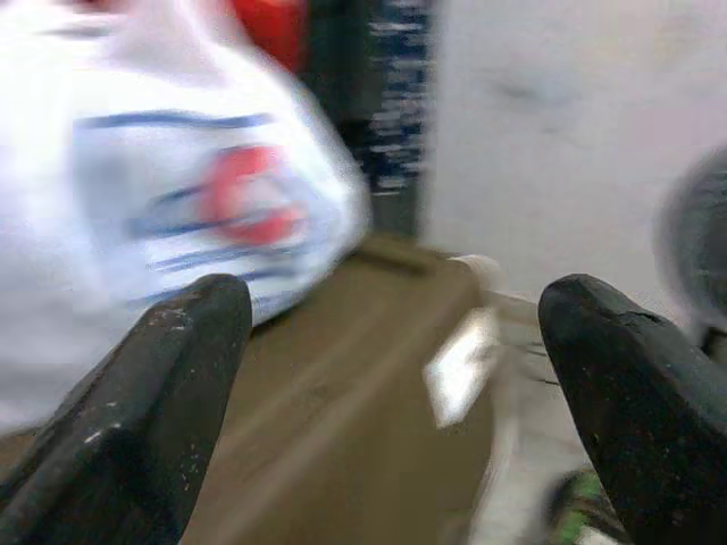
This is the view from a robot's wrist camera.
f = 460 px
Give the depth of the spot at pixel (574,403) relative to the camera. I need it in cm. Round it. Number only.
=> 9
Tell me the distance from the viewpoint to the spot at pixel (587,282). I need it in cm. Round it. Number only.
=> 9
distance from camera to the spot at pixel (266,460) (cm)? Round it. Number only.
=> 22
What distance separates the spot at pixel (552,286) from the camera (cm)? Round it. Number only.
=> 10
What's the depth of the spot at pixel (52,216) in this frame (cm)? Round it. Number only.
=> 23
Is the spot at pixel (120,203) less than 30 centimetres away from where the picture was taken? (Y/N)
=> Y.
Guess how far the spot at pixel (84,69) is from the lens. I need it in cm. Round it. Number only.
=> 23
